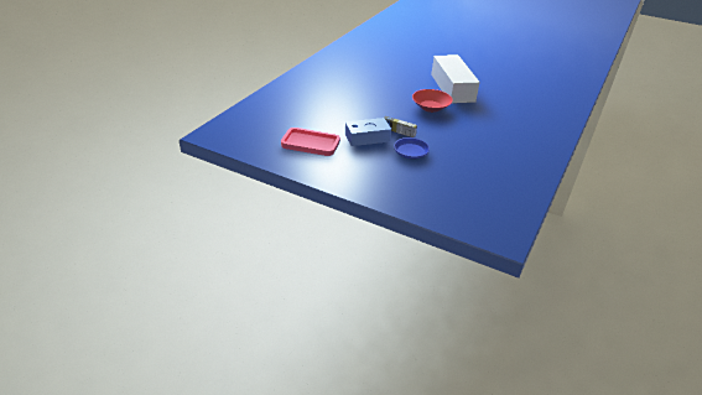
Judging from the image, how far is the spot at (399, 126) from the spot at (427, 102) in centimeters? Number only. 14.5
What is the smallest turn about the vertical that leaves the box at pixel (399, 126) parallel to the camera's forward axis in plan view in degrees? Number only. 63
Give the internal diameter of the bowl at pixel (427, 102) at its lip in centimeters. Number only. 8.1
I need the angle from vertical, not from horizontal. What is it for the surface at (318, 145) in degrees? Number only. 84
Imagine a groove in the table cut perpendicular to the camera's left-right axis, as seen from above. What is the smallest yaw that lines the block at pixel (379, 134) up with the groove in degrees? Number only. 73
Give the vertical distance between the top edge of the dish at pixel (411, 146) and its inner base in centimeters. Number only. 0.9
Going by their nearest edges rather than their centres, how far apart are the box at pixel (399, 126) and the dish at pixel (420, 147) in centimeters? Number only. 2.0
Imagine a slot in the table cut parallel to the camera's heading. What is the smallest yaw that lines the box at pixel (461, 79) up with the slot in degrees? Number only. 12
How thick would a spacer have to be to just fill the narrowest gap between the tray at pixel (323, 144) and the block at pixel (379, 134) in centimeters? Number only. 1.6
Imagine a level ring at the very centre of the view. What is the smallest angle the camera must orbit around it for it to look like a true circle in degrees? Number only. 53
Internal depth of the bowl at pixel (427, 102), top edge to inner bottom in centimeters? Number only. 1.8
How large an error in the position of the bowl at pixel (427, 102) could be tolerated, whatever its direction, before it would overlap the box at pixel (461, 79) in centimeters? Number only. 0.9
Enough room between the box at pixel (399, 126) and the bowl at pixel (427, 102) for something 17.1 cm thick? no
